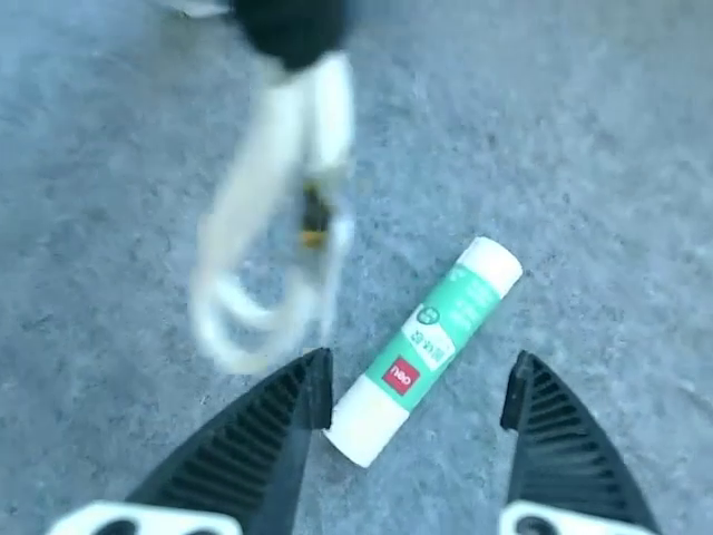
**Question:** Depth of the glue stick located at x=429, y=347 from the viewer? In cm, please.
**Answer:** 15.7 centimetres

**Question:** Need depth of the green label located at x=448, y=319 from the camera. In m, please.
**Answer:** 0.159 metres

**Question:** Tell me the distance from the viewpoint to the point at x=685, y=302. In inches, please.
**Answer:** 6.5 inches

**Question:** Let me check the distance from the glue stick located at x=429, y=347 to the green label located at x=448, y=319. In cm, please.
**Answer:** 1.1 centimetres

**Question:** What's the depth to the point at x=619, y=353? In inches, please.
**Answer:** 6.4 inches

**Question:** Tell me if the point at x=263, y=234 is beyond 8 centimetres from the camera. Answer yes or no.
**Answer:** Yes

